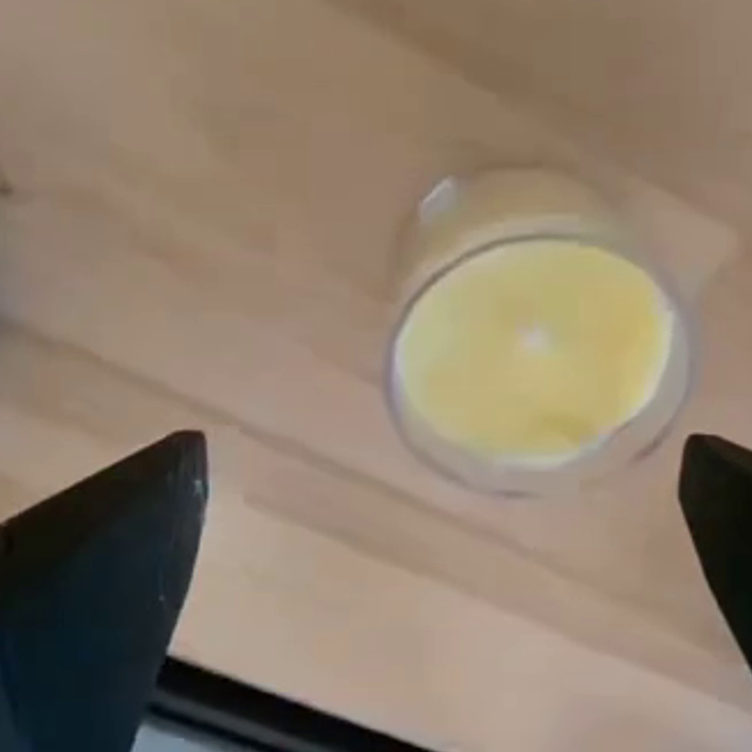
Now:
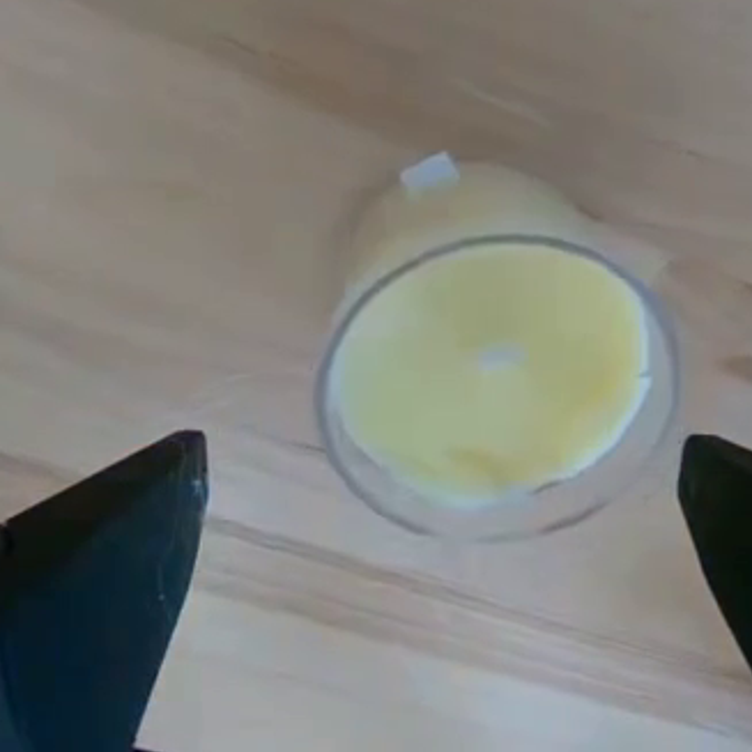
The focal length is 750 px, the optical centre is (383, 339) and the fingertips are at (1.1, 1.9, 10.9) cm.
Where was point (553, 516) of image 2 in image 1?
[575, 479]
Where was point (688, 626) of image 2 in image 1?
[696, 595]
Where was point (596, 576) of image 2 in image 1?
[612, 537]
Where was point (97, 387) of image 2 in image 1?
[203, 306]
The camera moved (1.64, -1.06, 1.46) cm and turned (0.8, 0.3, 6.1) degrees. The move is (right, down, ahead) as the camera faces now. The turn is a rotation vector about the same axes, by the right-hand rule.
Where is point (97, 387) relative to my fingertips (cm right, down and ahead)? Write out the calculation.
Same point in image 1: (203, 306)
Lens distortion: small
Corrected for the turn = (203, 306) rotated by (-0.8, -0.3, -6.1) degrees = (197, 336)
Parallax in x = 197 - 97 = 100 px
Pixels from centre = 197 - 383 = -186 px
Depth = (focal length * move right - pixels from centre * move ahead) / parallax = (750 * 1.64 - (-186) * 1.46) / 100 = (1230 - (-271.56)) / 100 = 1501.56 / 100 = 15.0 cm
Right of the camera = (x - centre x) * depth / focal length = (97 - 383) * 15.0 / 750 = -5.7 cm
Down from the camera = (y - centre y) * depth / focal length = (387 - 339) * 15.0 / 750 = 1.0 cm
Offset = (right, down, depth) - fingertips = (-5.7, 1.0, 15.0) - (1.1, 1.9, 10.9) = (-6.8, -0.9, 4.1) cm
Would the fingertips close on that exact spot? no
